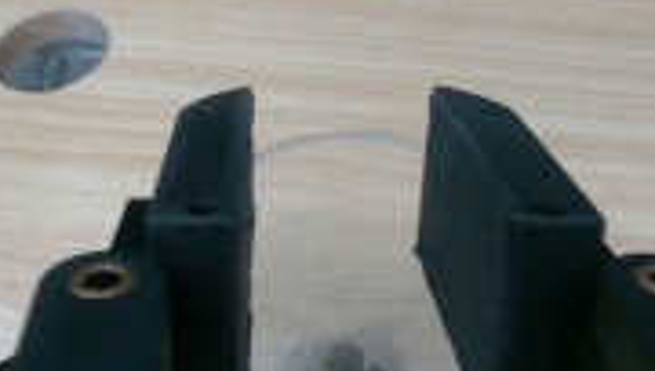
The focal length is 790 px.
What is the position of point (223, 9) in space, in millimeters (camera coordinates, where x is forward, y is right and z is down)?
(329, -44, -75)

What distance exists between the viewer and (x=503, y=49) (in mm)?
309

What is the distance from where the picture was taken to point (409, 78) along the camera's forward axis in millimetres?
302

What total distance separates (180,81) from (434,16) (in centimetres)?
10.6

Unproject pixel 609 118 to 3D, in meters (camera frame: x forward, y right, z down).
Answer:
(0.287, 0.099, -0.024)

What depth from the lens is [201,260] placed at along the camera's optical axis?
0.073 meters

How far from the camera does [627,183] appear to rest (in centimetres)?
26.9

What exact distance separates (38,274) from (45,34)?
0.421 feet

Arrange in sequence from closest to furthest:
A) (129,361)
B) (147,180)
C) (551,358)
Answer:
(129,361)
(551,358)
(147,180)

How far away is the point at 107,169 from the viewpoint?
27.8cm

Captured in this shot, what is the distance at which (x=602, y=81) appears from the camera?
29.8 centimetres

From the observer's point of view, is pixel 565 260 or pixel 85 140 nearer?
pixel 565 260

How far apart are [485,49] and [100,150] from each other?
0.152 meters

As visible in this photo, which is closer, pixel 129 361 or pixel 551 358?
pixel 129 361

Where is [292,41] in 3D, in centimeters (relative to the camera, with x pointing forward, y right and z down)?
(31.5, -1.4, -5.8)

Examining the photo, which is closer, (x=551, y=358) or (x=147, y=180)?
(x=551, y=358)

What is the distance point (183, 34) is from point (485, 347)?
26.0cm

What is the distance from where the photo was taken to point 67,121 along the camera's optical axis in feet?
0.959

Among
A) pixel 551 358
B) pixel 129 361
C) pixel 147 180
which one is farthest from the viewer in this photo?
pixel 147 180

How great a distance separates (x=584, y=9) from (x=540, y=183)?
265mm

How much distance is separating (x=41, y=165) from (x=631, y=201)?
202 millimetres

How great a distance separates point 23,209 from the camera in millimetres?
268

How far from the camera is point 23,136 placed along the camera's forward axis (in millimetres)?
289
